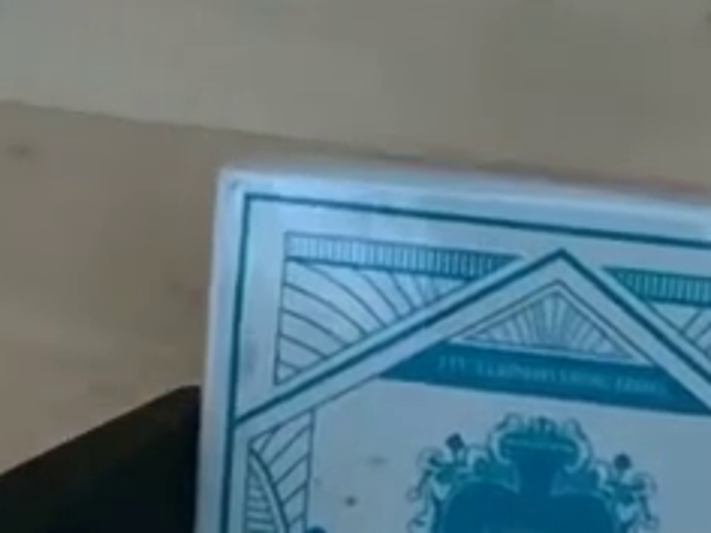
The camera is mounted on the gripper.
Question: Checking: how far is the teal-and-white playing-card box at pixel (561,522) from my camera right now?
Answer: Around 8.9 cm

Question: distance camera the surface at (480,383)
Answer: Around 8.9 cm

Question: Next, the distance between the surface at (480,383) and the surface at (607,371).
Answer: Around 1.2 cm

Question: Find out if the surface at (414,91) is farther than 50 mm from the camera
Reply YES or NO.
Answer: YES

